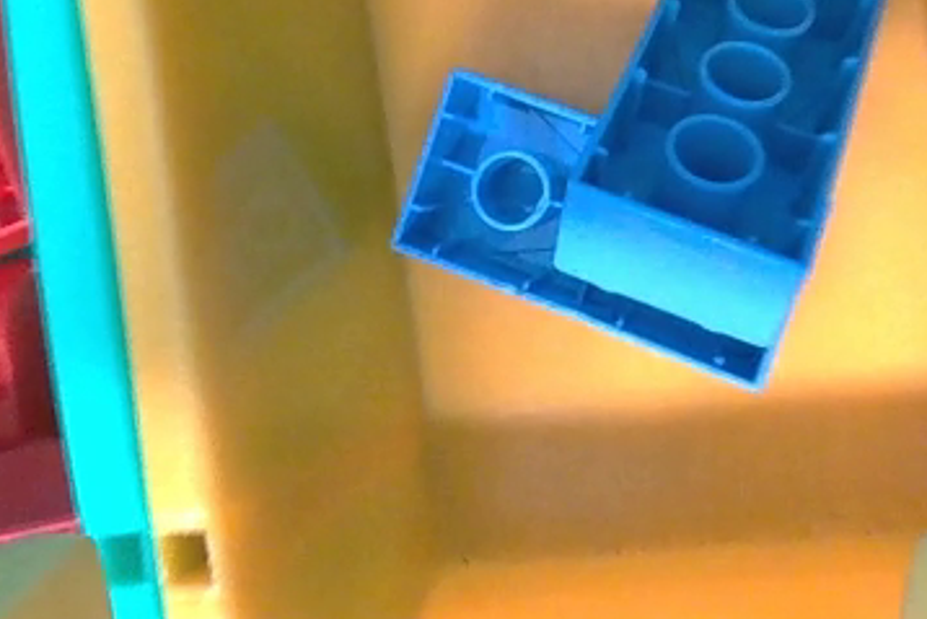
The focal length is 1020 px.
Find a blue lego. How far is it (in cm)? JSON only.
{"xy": [695, 211], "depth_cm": 13.0}
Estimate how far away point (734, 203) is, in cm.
13.0
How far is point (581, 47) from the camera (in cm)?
18.2
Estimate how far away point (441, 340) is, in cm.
19.0
